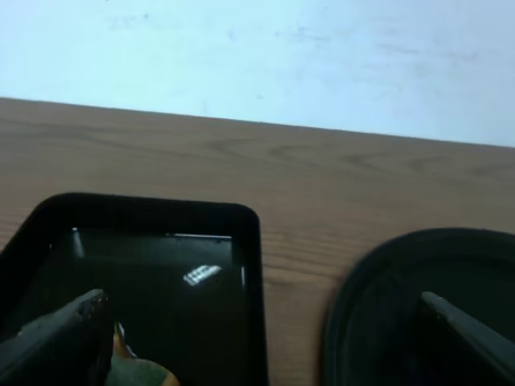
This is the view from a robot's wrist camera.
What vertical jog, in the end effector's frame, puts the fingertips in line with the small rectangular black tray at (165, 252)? Down: 13.4 cm
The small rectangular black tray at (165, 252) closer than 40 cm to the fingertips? Yes
